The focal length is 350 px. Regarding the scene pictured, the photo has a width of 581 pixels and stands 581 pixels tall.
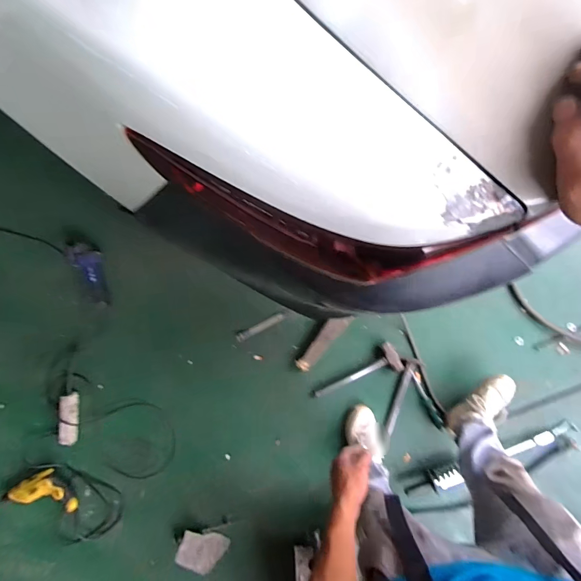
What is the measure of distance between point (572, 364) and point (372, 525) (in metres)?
1.016

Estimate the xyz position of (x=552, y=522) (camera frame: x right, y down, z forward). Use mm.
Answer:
(445, 394, 603)

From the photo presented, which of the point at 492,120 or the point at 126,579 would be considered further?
the point at 126,579

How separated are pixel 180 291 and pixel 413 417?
3.045 feet

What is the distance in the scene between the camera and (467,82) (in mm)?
272

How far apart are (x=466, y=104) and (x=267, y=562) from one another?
5.159 ft

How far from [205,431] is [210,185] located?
1.190 meters

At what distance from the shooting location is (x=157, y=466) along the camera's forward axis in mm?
1378

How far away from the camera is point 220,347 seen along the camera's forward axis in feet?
4.321

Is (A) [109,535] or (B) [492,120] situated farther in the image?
(A) [109,535]

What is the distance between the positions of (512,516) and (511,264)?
447mm

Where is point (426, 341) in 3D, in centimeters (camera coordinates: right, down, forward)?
(48.6, 18.2, 126.7)

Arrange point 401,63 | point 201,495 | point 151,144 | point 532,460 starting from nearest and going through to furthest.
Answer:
1. point 401,63
2. point 151,144
3. point 532,460
4. point 201,495

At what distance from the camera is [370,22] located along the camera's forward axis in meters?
0.268

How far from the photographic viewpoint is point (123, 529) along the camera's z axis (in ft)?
4.663

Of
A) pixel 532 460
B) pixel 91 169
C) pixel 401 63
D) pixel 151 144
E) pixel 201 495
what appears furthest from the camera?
pixel 201 495

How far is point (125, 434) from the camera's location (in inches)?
54.32

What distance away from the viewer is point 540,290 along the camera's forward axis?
1367mm

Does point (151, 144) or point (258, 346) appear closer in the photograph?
point (151, 144)

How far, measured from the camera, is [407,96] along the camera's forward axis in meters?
0.288

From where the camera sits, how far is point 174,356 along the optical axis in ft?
4.310

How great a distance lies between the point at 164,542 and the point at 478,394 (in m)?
1.308

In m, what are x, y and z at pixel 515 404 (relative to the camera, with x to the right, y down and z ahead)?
(0.818, 0.415, 1.288)
